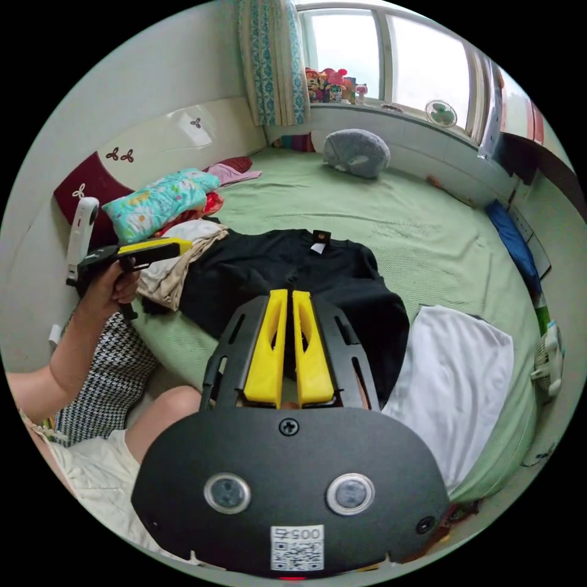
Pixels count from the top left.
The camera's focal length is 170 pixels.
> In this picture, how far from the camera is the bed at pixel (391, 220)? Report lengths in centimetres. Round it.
65 centimetres
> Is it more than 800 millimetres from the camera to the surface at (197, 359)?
No
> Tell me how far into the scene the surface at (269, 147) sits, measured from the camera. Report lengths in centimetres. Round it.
137 centimetres
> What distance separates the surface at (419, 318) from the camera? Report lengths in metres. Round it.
0.34 metres
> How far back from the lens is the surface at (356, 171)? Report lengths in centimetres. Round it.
91 centimetres
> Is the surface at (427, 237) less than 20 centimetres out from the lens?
No
